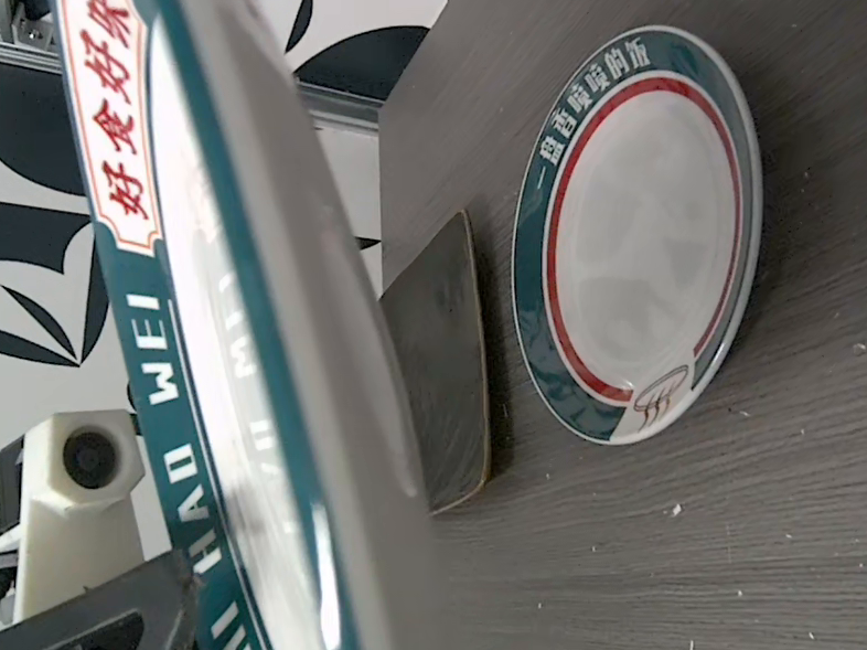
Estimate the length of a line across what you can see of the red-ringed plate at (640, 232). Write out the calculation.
Actual size: about 19.7 cm
Edges: (620, 445), (653, 25)
Size in the image = sqrt((653 - 620)^2 + (445 - 25)^2) = 421 px
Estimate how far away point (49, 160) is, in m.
0.75
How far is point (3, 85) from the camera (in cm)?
75.2
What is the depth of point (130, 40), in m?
0.15
